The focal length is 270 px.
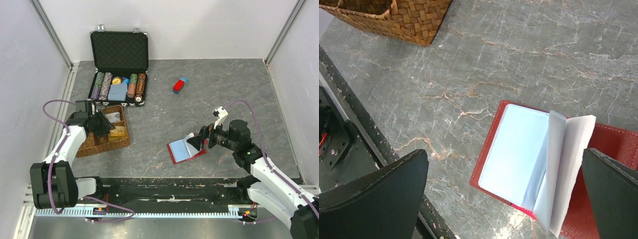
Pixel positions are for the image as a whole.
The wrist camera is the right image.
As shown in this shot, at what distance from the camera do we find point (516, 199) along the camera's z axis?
258mm

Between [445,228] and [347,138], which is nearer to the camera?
[445,228]

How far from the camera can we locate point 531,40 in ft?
1.025

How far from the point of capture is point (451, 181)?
324 millimetres

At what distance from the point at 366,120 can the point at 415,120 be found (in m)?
0.120

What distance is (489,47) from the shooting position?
0.346 metres

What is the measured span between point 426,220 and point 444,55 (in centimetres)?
22.4

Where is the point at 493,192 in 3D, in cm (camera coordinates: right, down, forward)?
(1.6, 7.6, 27.5)

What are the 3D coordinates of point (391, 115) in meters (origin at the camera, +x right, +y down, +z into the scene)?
(-0.131, -0.006, 0.425)

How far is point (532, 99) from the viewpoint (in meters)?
0.290

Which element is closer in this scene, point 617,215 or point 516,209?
point 617,215

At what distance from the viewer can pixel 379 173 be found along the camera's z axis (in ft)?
0.353

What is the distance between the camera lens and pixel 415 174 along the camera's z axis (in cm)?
13.1

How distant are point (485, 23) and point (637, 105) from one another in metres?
0.223

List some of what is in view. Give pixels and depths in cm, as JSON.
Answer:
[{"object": "dark red leather-like card holder", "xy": [611, 144], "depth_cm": 21.5}]

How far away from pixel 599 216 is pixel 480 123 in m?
0.216

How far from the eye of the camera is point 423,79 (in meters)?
0.404

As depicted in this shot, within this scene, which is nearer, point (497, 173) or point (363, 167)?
point (497, 173)
